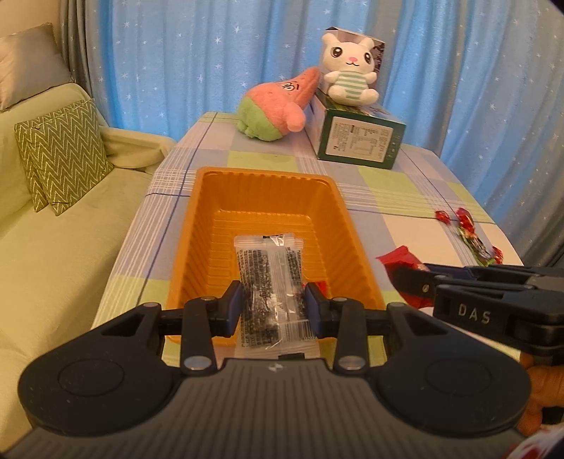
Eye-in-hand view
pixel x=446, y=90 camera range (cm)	66.1
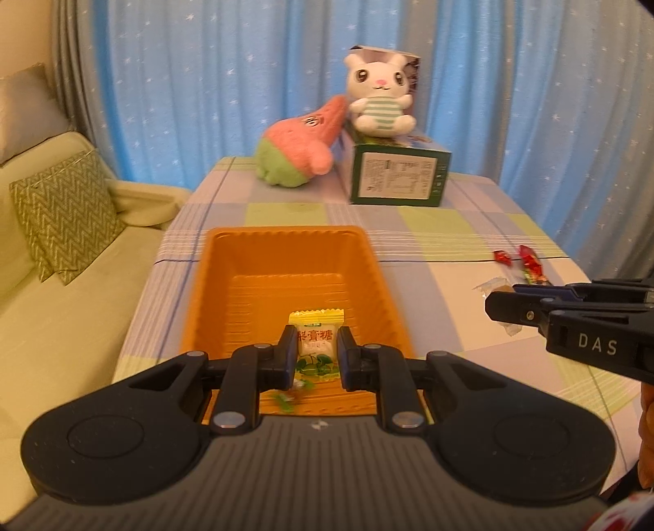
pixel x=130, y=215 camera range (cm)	107.3
